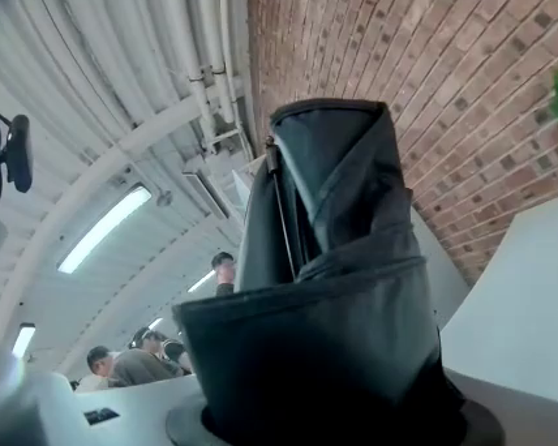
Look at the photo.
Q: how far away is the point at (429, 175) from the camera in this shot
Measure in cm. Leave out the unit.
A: 66.2
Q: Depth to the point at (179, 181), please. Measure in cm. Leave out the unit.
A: 246.0
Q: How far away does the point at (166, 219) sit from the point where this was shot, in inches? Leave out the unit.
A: 109.7
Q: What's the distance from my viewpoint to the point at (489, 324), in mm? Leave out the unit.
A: 191
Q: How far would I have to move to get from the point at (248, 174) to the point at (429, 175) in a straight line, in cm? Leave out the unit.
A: 72.7
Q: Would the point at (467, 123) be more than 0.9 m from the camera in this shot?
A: no
